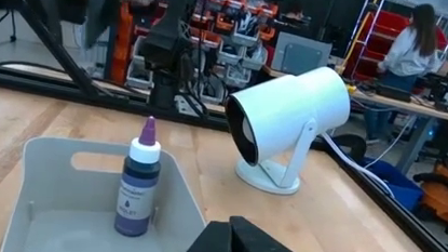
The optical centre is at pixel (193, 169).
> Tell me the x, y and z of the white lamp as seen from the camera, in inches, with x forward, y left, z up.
[18.0, -4.6, 2.9]
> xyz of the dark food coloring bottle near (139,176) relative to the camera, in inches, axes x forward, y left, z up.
[12.5, 2.0, -0.3]
